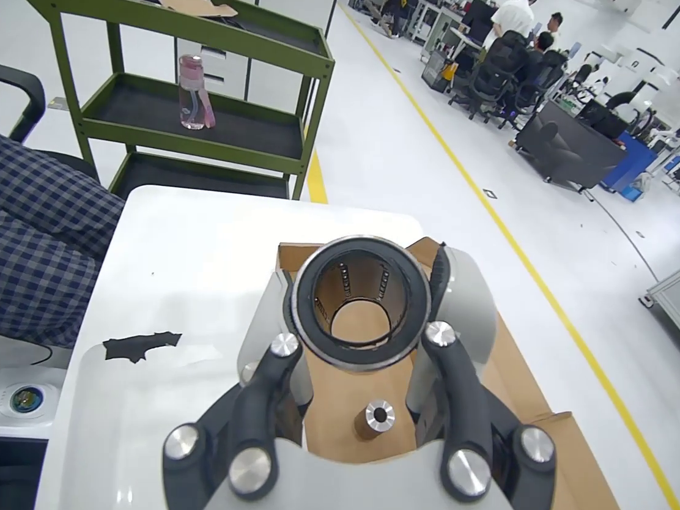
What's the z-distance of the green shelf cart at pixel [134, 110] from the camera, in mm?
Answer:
Roughly 871 millimetres from the viewpoint.
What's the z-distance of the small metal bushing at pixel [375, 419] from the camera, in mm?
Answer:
Roughly 363 millimetres from the viewpoint.
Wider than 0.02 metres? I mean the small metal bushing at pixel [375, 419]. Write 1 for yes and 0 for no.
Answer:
1
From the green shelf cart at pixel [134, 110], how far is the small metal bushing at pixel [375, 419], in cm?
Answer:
Somewhere around 114.4 centimetres.
